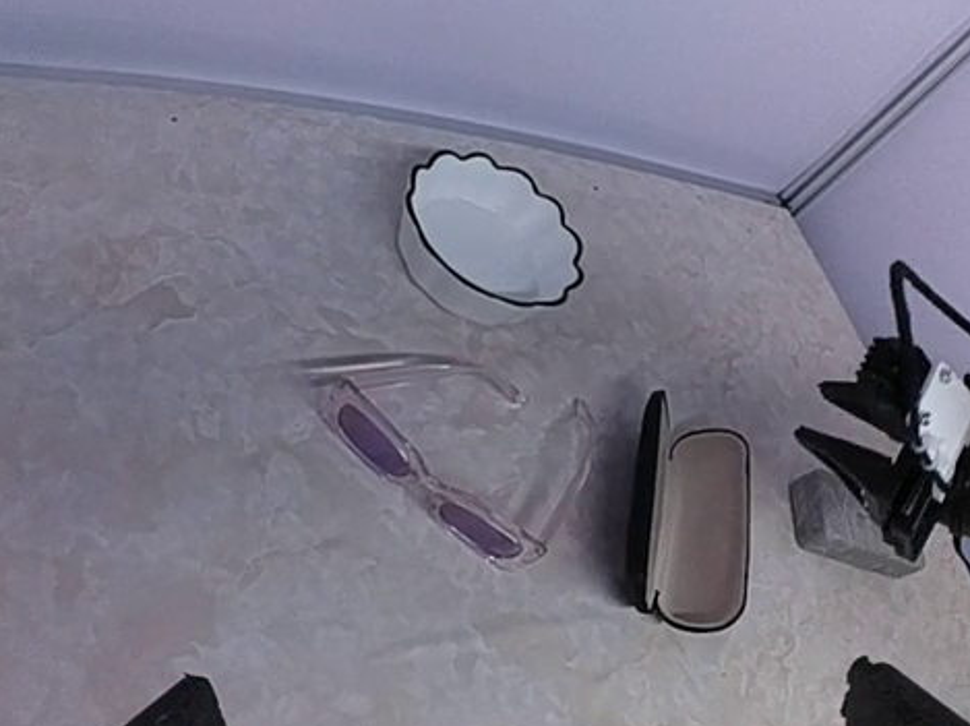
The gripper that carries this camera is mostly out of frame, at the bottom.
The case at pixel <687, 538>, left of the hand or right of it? right
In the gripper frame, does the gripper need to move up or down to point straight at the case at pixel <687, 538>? down
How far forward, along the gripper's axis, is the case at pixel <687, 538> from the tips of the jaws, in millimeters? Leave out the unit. 319
